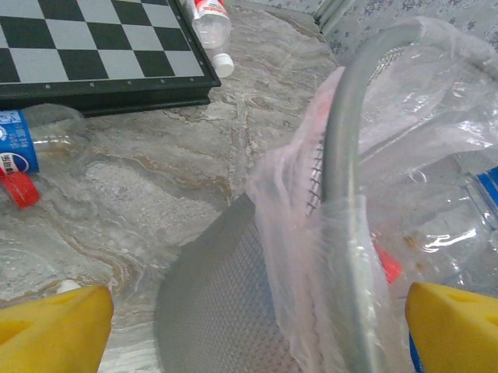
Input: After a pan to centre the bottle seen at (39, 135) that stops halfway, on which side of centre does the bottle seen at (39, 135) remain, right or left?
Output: Left.
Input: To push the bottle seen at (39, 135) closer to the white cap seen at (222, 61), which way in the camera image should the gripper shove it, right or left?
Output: Right.
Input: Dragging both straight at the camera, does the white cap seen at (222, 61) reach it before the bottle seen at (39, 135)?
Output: No.
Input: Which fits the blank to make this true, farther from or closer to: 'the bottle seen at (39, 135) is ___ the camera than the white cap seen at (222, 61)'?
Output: Closer to.
